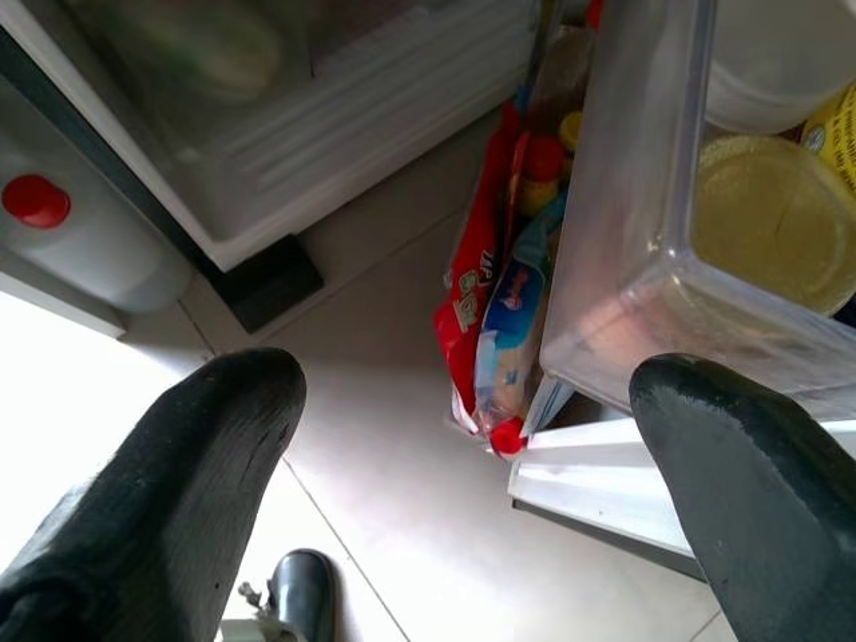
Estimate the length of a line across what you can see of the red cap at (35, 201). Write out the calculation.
Physical size ~ 4.0 cm
Opposite edges: (22, 222), (48, 182)
Size in pixels = sqrt((48 - 22)**2 + (222 - 182)**2) = 48 px
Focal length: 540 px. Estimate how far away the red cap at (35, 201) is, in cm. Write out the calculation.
Depth = focal length * physical size / size in pixels = 540 * 4.0 / 48 = 45.0 cm
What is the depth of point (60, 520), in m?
0.057
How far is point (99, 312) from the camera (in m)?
0.602
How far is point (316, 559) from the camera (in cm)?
60.8
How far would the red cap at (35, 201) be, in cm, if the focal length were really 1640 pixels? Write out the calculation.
Depth = focal length * physical size / size in pixels = 1640 * 4.0 / 48 = 136.7 cm
